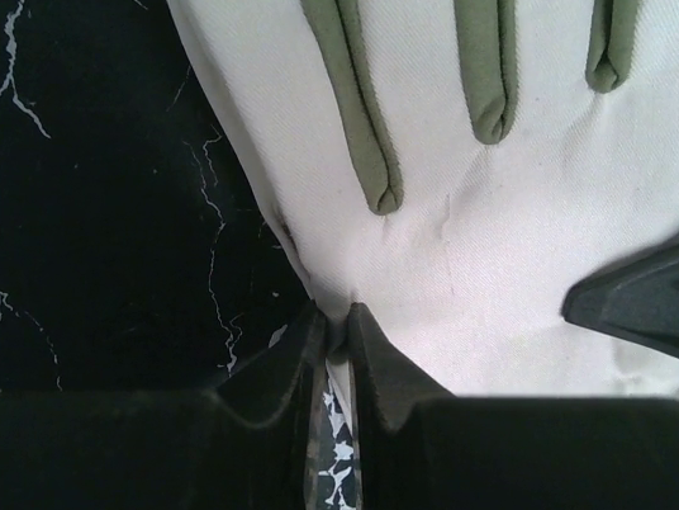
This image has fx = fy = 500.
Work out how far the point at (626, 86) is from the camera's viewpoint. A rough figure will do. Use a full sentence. From the look of it, the point at (626, 86) is 14 centimetres from the camera.
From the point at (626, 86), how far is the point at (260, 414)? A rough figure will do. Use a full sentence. The 3D distance between the point at (626, 86) and the point at (260, 414) comes to 14 centimetres.
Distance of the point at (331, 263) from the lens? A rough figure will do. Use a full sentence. In camera coordinates, the point at (331, 263) has a depth of 14 centimetres.
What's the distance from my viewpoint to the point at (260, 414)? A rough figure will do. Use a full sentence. The distance between the lens and the point at (260, 414) is 7 centimetres.
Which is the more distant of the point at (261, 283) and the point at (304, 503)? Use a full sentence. Measured from the camera, the farther of the point at (261, 283) and the point at (304, 503) is the point at (261, 283).
